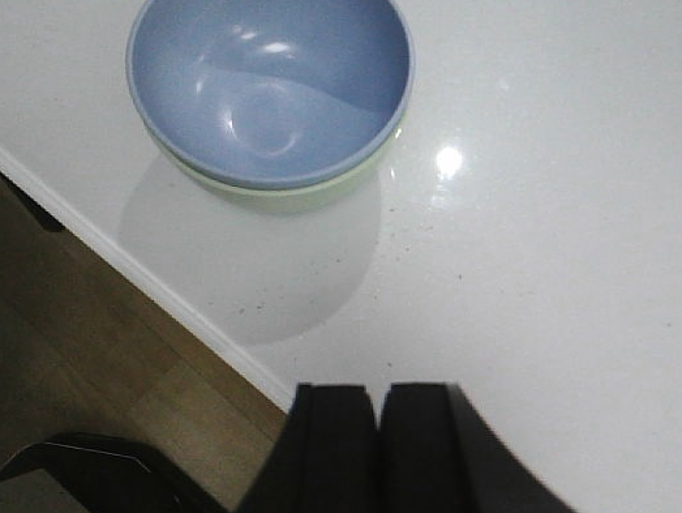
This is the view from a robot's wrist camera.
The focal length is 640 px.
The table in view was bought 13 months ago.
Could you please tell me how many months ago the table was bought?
13 months ago

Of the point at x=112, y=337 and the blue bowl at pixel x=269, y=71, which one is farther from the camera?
the point at x=112, y=337

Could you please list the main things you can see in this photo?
Two stacked bowls, white table, dark gripper, floor

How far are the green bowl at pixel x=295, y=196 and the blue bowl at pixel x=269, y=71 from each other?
105 mm

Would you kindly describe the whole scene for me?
A blue bowl is nested in a pale green one near the edge of a glossy white table, with small dark specks scattered beside it. Dark gripper fingers reach in from the bottom of the view. A brown floor is visible beyond the table's edge at the lower left.

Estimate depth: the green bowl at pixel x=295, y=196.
294 mm

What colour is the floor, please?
Brown

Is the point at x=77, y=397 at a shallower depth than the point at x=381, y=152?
nope

